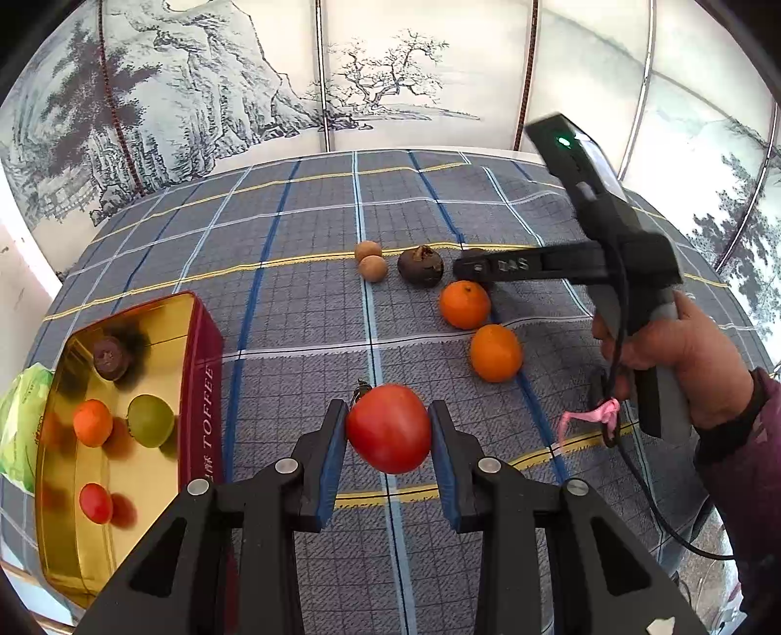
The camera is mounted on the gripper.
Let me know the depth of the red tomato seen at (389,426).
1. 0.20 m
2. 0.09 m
2.
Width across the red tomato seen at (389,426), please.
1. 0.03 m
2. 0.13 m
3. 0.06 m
1.
